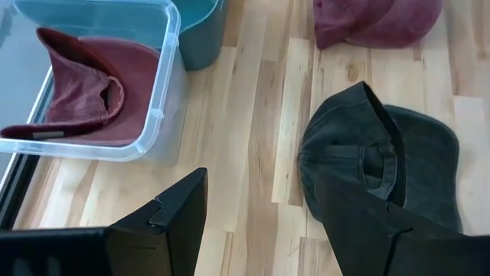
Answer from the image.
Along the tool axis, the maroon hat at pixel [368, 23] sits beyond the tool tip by 33.5 cm.
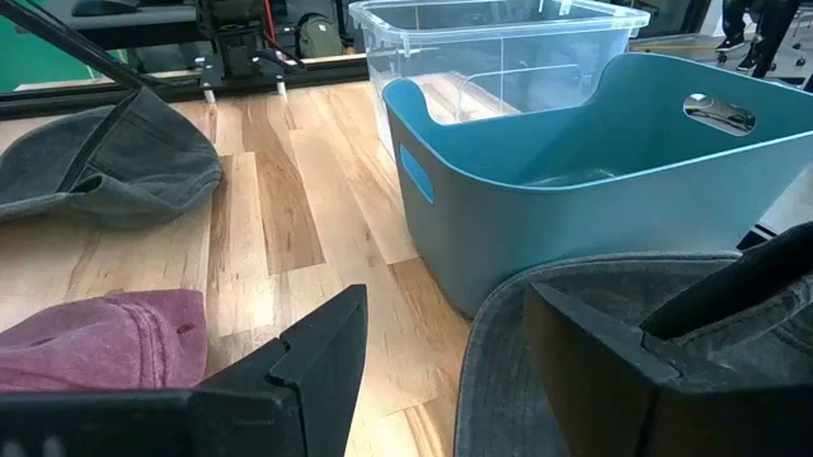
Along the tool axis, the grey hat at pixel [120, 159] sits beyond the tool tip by 32.1 cm.
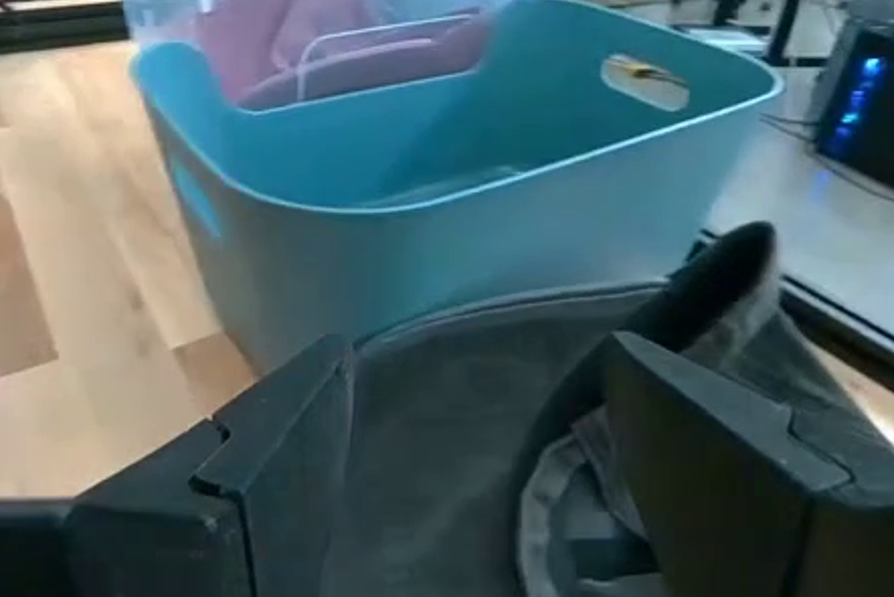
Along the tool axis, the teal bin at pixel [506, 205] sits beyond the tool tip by 11.0 cm.
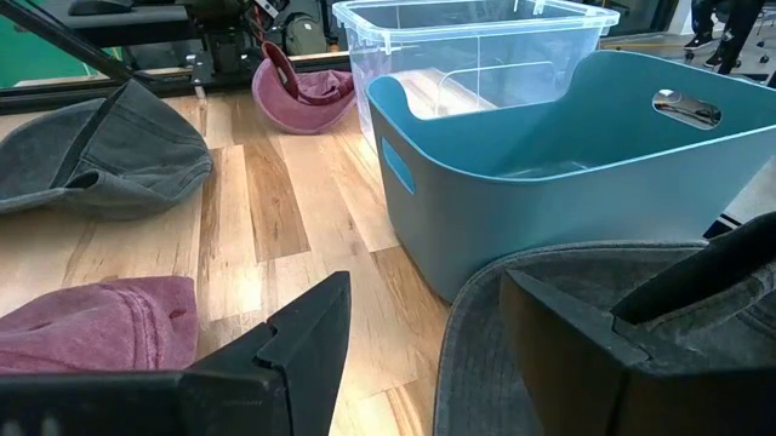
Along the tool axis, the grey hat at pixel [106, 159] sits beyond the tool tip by 31.4 cm.
